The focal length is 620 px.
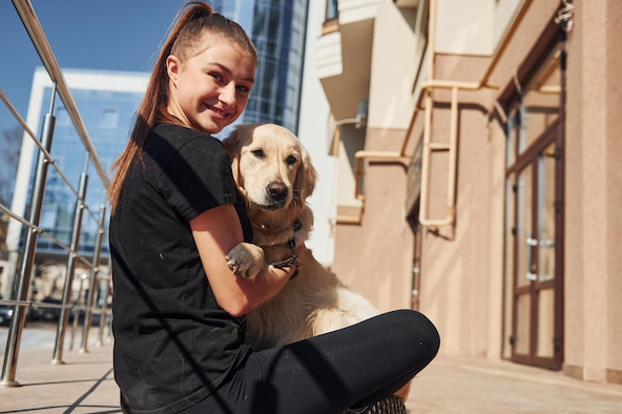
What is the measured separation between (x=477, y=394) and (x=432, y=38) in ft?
15.9

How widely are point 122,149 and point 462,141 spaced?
5.91 meters

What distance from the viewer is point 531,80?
19.0 ft

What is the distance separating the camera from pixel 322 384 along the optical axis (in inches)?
55.4

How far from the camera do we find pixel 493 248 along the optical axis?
659cm

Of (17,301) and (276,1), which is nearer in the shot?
(17,301)

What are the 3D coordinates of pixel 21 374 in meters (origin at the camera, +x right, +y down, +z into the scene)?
(-1.47, 0.85, 3.13)

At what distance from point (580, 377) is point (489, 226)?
2.84 metres

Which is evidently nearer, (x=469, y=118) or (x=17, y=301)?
(x=17, y=301)

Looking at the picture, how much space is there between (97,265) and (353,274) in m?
9.07

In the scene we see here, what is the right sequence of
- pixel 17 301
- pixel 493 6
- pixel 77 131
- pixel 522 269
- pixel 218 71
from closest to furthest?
pixel 218 71, pixel 17 301, pixel 77 131, pixel 522 269, pixel 493 6

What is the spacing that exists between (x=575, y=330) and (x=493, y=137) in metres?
3.17

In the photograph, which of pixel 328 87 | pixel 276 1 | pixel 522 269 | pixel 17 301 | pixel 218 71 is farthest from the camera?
pixel 276 1

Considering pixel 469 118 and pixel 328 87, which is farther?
pixel 328 87

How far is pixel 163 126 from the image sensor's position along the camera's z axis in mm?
1472

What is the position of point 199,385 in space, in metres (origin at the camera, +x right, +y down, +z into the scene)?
(-0.24, 0.39, 1.35)

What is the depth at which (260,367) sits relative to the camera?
1.40m

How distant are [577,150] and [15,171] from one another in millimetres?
19815

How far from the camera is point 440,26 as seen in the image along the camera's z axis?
24.0 ft

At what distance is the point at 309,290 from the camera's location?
2.02 meters

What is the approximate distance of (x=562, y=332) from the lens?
469 centimetres

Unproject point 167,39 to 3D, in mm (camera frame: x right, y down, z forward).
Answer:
(-403, -471, 1737)

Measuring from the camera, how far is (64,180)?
132 inches
